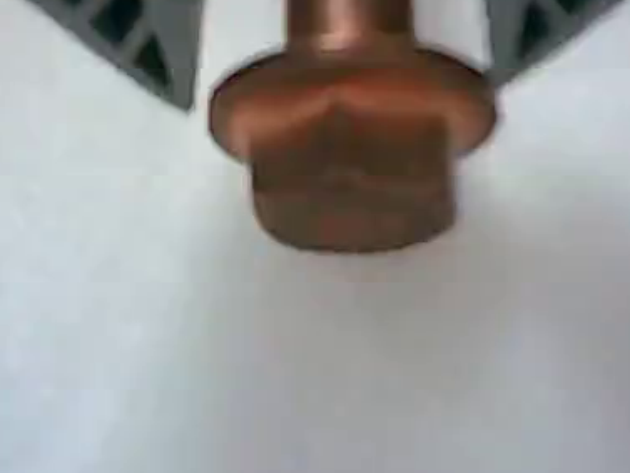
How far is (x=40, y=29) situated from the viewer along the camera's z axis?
0.136 m

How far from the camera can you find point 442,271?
16.5 cm

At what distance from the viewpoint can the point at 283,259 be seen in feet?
0.528

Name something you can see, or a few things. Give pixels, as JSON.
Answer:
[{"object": "bolt", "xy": [353, 146]}]

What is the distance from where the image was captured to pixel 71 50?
0.453ft

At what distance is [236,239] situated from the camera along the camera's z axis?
0.158 metres

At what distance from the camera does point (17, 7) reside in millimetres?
134

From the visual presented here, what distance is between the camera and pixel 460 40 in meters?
0.143
